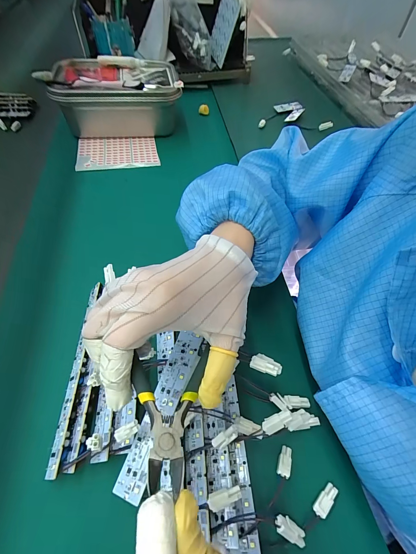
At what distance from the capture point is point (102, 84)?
0.468 meters

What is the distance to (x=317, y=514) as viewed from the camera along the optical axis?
0.720 ft

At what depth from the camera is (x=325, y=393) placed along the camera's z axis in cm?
21.9

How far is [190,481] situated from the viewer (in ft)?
0.745

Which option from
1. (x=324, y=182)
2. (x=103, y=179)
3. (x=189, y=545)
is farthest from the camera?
(x=103, y=179)

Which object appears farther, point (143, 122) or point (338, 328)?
point (143, 122)

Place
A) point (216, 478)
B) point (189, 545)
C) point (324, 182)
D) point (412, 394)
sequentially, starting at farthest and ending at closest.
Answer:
point (324, 182), point (216, 478), point (412, 394), point (189, 545)

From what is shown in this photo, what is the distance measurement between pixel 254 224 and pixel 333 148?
15.2 centimetres

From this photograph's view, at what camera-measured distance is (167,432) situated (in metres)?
0.150

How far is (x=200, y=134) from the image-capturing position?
0.632 meters

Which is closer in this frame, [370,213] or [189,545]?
[189,545]

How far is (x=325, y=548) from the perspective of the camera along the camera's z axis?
8.41 inches

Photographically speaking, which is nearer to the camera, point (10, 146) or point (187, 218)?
point (187, 218)

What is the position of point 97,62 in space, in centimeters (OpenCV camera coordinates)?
(-22.2, -43.1, 53.0)

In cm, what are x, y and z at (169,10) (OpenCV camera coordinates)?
(-9.4, -65.5, 64.6)

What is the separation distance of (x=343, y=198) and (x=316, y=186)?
0.096ft

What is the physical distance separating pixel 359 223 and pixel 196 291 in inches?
6.46

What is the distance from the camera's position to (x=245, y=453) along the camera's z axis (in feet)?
0.774

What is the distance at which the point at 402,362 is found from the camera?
0.666 ft

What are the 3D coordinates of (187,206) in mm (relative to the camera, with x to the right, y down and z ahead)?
(-21, -70, 259)

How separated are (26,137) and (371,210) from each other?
2.179 ft

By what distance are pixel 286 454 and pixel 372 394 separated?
0.099 m

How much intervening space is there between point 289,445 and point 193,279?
0.638 ft
